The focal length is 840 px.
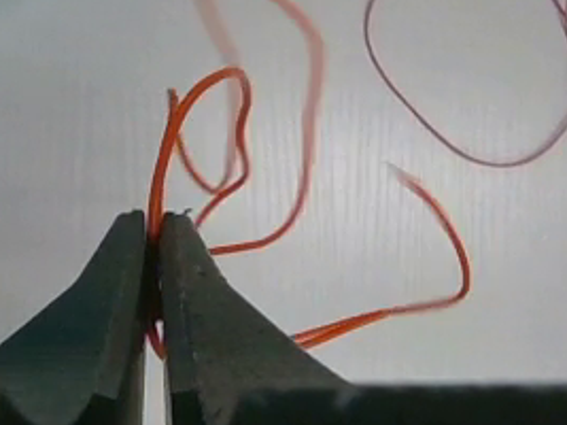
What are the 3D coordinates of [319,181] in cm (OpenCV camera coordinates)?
(1.5, -1.4, 37.7)

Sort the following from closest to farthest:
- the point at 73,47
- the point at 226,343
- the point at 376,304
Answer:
the point at 226,343
the point at 73,47
the point at 376,304

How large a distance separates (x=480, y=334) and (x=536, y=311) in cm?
2.7

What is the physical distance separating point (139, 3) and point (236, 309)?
0.938 feet

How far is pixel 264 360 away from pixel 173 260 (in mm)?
38

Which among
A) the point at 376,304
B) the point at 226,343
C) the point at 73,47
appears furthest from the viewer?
the point at 376,304

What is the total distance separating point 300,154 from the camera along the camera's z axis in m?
0.375

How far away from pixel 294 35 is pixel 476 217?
11.5 centimetres

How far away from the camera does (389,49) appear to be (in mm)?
378

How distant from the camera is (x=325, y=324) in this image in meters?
0.381

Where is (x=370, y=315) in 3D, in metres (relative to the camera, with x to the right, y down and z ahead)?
(0.037, 0.045, 0.384)

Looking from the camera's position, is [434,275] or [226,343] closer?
[226,343]

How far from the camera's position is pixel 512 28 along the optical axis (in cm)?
38.5

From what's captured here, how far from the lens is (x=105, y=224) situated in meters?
0.365

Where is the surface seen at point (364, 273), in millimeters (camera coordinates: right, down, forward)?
(34, 26, 383)

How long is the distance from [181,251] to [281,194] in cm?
25.5

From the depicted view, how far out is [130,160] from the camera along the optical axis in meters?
0.365

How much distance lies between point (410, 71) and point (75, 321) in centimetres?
30.6

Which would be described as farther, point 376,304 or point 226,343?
point 376,304

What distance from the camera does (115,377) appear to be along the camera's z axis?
0.080 meters

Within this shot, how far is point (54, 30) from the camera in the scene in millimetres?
356

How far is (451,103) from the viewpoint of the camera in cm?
38.3
